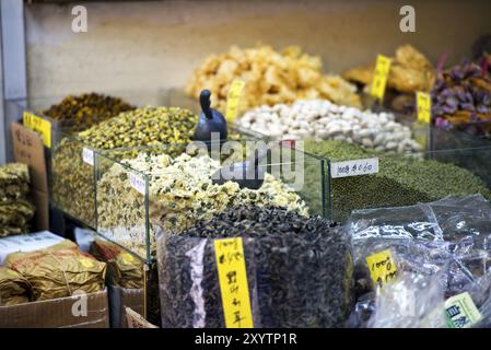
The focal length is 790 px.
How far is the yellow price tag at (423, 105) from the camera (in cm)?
339.6
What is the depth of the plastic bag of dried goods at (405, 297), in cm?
182.6
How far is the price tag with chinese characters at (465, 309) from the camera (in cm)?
190.1
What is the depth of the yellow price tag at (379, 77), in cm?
381.2
